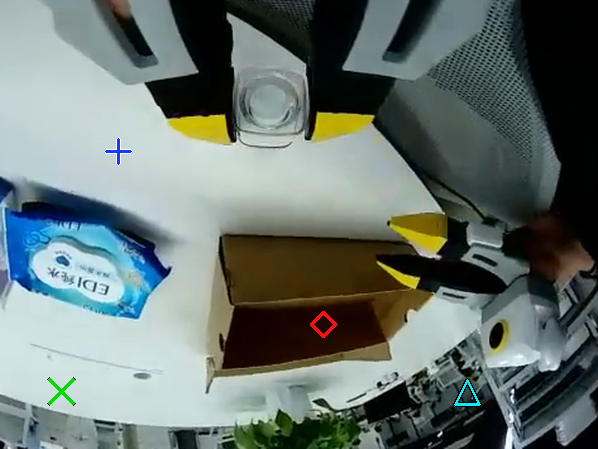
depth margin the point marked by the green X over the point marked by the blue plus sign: 7.9 in
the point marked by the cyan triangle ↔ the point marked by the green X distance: 274.6 in
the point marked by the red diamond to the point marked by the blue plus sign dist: 14.6 in
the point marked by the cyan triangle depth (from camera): 171.8 in
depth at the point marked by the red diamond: 15.9 in
